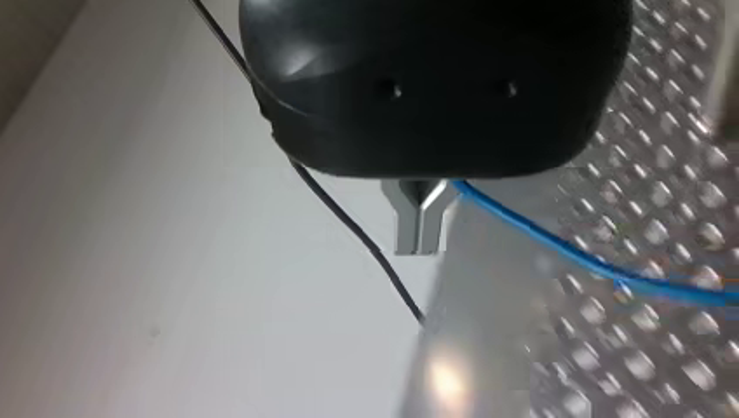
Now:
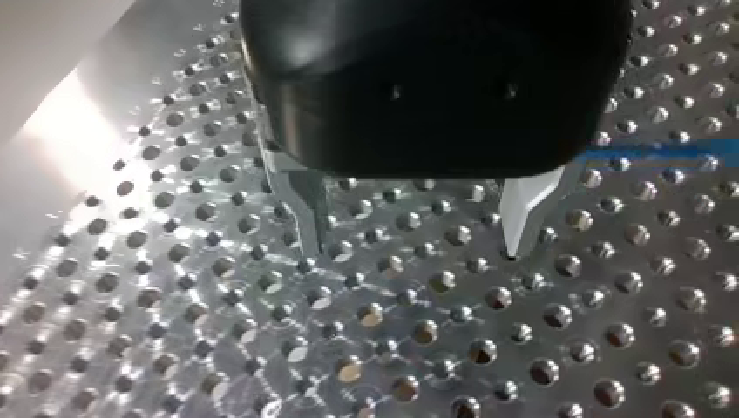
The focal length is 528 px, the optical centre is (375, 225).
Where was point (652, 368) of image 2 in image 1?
out of view
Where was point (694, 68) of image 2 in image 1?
out of view
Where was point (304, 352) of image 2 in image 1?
out of view
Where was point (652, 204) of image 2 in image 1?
out of view
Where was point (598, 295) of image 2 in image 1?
out of view
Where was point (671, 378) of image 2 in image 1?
out of view
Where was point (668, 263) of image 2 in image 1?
out of view
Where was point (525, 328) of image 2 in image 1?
out of view
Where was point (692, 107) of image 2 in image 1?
out of view
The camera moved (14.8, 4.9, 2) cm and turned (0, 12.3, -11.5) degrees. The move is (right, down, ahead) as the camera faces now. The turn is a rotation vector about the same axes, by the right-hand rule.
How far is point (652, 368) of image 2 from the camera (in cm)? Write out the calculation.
Match in image 1: out of view, so can't triangulate
Estimated depth: about 16.9 cm
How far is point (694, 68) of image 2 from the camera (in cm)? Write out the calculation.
Match in image 1: out of view, so can't triangulate
Estimated depth: about 23.2 cm
